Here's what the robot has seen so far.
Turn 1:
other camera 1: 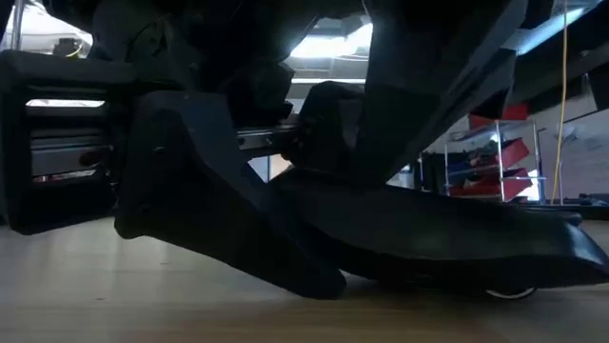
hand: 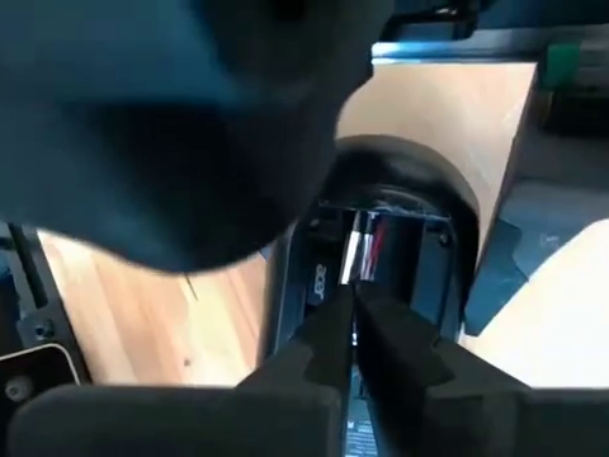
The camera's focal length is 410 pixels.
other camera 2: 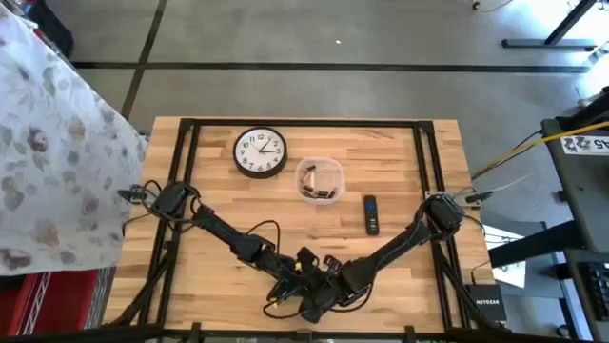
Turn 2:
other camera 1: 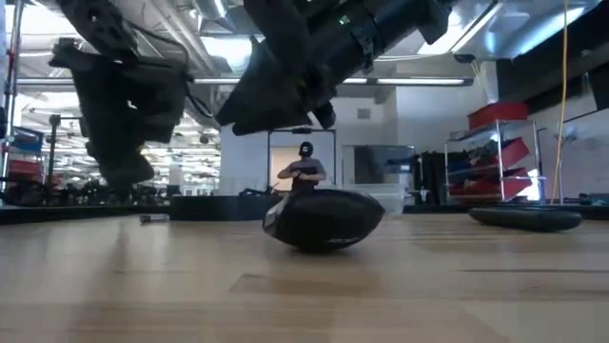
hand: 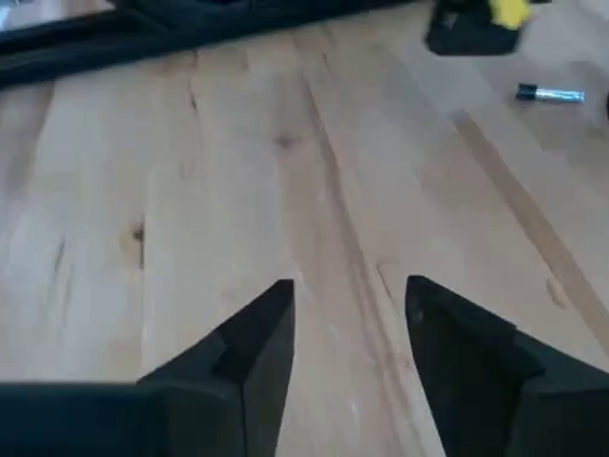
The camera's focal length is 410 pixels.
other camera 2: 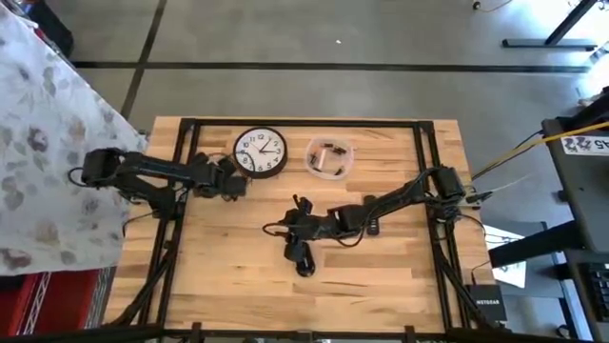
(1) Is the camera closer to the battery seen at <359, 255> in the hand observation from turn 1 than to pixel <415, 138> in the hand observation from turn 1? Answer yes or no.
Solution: yes
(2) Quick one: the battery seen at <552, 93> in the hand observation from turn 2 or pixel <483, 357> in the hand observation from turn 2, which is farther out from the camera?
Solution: battery seen at <552, 93> in the hand observation from turn 2
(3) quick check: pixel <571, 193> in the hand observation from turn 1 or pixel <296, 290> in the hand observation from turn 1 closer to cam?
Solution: pixel <571, 193> in the hand observation from turn 1
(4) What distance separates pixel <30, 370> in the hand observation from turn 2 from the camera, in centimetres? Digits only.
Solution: 21.3
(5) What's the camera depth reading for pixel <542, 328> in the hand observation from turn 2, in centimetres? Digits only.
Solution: 19.4
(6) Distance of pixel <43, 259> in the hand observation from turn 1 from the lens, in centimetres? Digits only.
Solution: 15.9
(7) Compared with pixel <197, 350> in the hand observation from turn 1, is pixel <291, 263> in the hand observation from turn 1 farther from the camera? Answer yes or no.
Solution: no
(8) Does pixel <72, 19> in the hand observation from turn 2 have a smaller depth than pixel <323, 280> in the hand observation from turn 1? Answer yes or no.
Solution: no
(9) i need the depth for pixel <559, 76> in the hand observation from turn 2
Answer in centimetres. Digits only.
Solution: 30.5
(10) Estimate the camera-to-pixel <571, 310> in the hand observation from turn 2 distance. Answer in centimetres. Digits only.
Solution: 19.7
